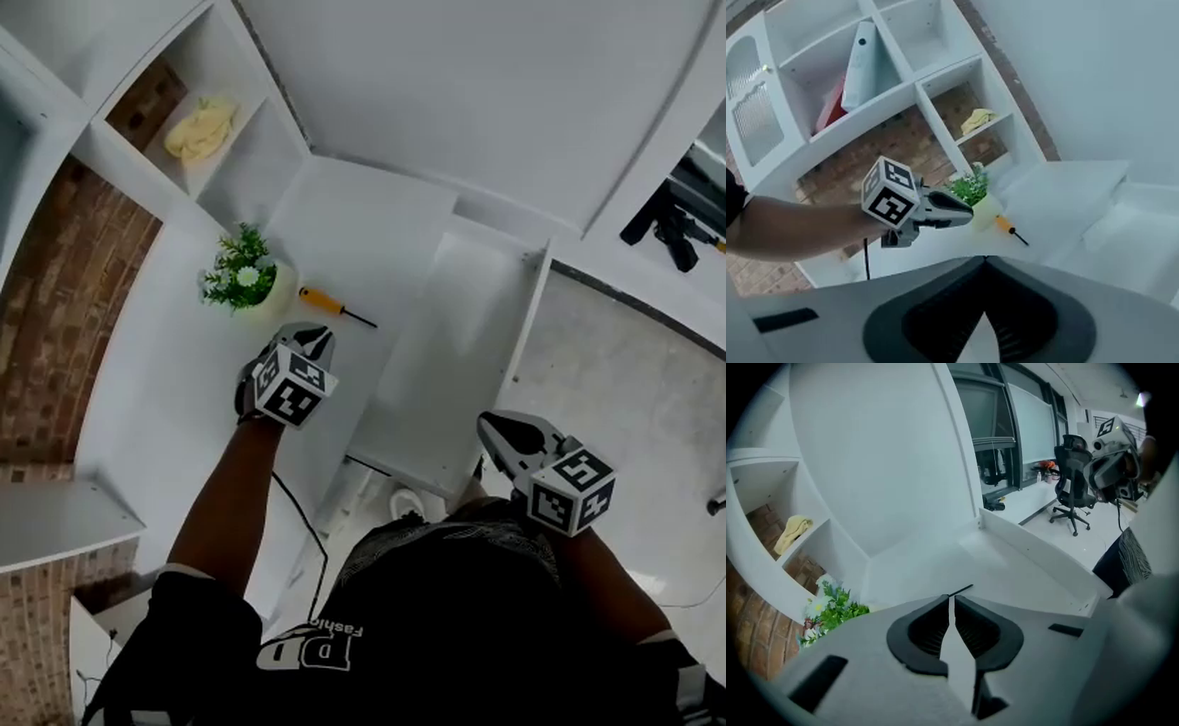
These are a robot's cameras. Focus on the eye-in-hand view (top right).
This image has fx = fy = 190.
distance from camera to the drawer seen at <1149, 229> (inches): 11.2
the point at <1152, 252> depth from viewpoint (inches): 9.6
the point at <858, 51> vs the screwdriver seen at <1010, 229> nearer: screwdriver seen at <1010, 229>
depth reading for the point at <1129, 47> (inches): 14.1
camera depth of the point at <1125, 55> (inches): 15.1
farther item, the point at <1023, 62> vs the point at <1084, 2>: point at <1023, 62>
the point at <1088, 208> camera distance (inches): 13.3
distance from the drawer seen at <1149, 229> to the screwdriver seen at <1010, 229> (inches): 12.9
